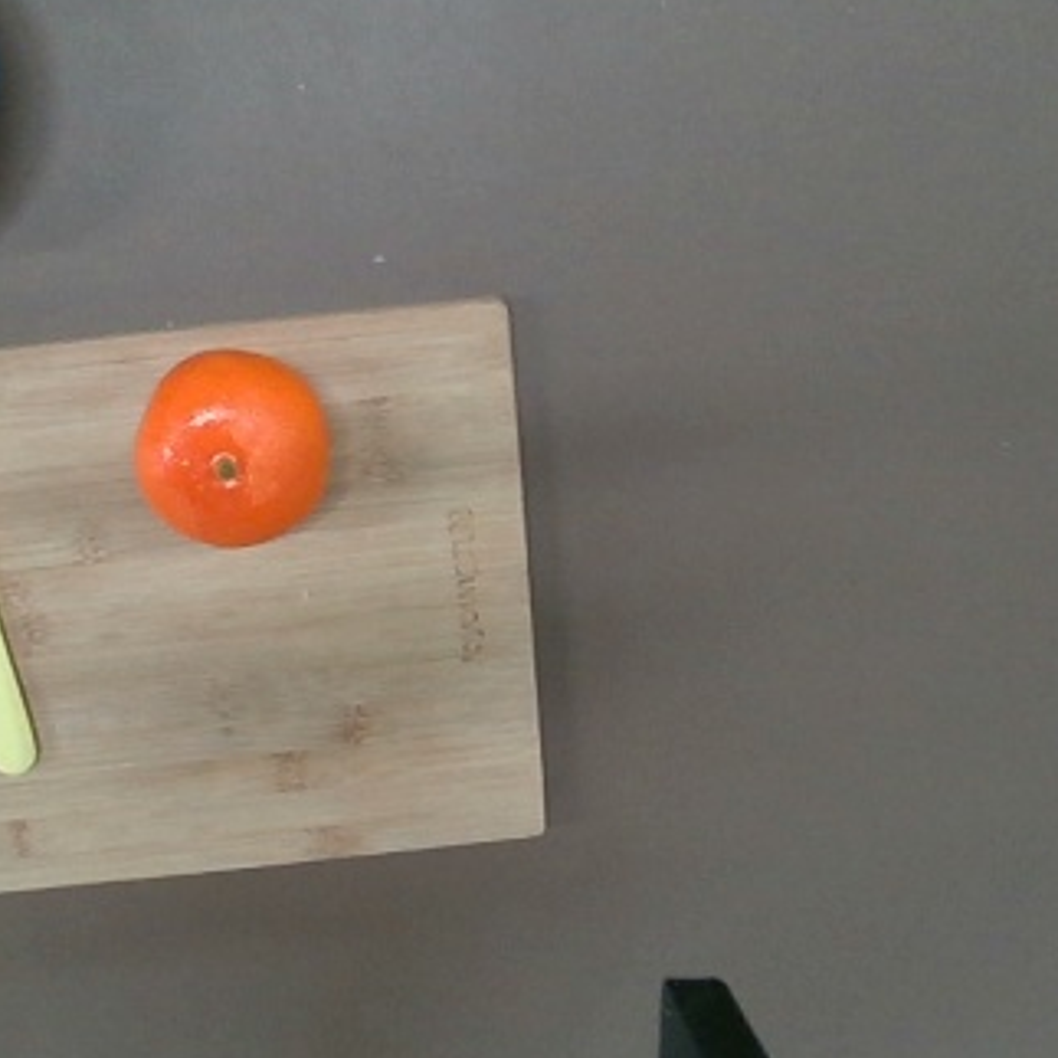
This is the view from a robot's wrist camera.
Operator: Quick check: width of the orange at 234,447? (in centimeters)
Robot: 7.1 cm.
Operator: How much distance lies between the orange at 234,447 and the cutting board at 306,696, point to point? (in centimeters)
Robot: 13.5 cm.
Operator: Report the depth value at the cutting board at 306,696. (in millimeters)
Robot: 545 mm.
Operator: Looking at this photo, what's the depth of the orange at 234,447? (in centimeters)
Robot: 45.9 cm.
